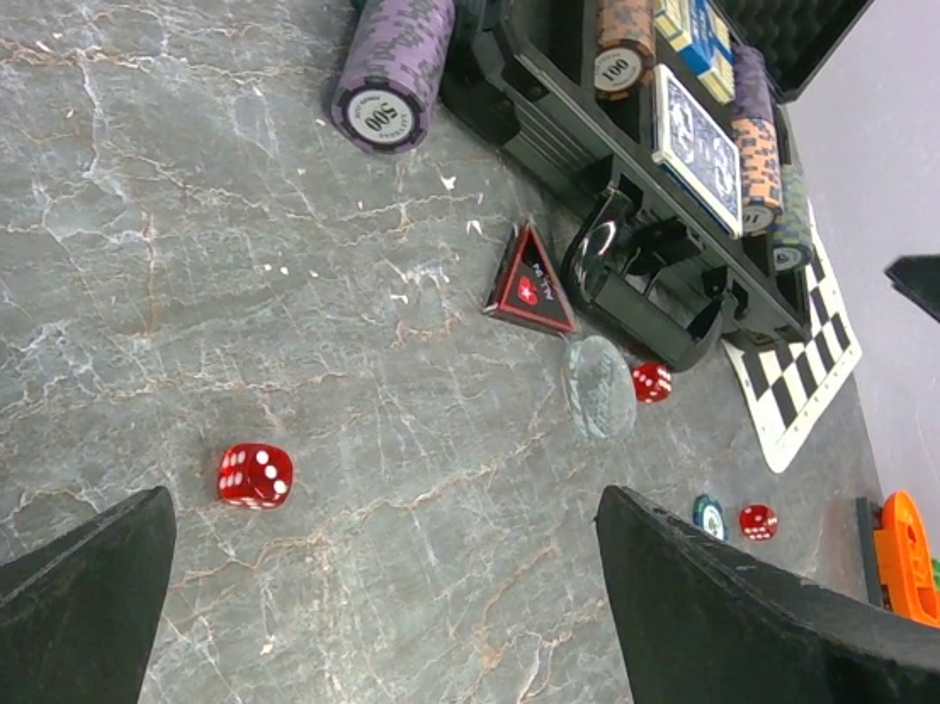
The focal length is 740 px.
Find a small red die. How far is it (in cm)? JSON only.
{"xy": [254, 475], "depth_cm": 22.7}
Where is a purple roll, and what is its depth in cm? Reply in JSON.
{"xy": [385, 97], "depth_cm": 28.8}
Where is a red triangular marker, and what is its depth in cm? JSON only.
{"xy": [524, 301], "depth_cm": 35.9}
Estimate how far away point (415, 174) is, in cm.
33.5
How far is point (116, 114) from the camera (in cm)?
23.8
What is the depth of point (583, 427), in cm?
38.3
